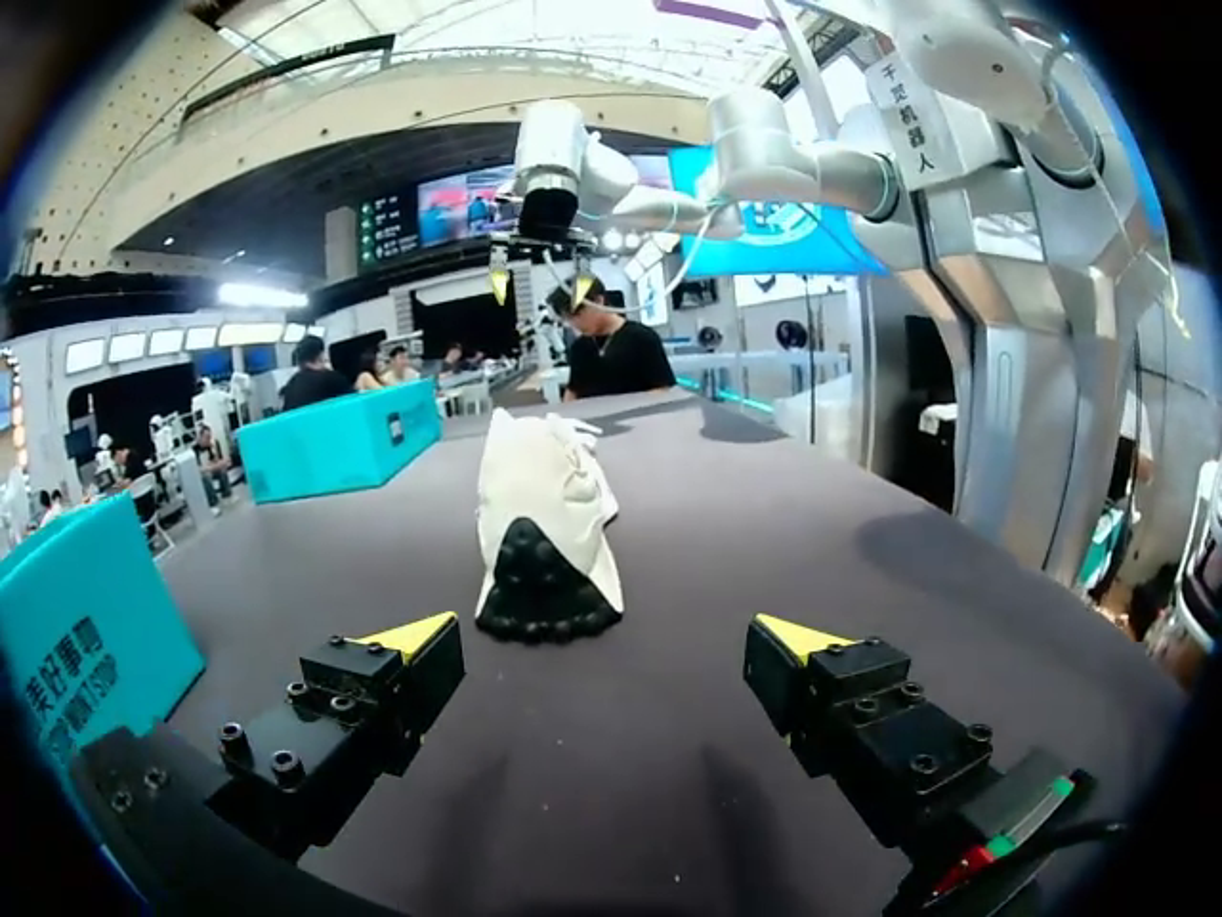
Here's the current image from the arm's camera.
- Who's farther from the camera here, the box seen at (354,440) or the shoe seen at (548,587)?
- the box
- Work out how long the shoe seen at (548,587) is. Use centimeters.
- 12.8 cm
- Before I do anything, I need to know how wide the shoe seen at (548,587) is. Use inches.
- 2.8 in
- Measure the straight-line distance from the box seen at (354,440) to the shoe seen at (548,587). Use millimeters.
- 482 mm
